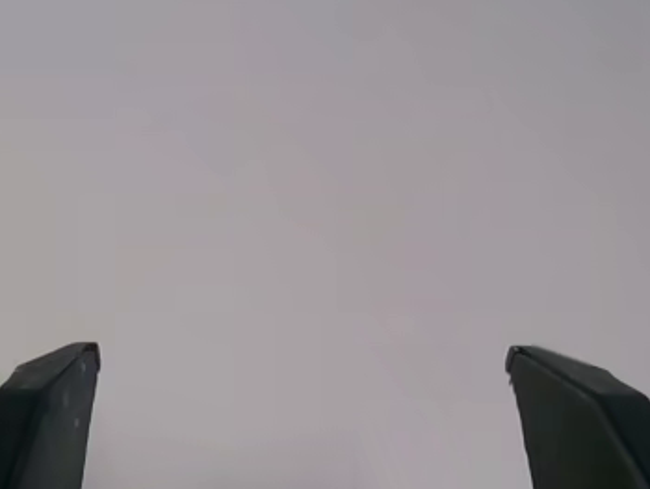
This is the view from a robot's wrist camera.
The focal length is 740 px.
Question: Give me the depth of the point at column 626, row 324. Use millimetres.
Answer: It's roughly 334 mm from the lens.

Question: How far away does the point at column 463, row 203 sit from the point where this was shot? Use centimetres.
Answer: About 36.6 cm from the camera.

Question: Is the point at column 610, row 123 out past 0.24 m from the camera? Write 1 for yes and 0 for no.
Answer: 1

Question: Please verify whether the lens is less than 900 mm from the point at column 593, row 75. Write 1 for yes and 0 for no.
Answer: 1

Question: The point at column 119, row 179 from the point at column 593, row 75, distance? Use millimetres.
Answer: 315 mm or so.

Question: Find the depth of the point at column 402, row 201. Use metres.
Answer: The camera is 0.355 m from the point at column 402, row 201.

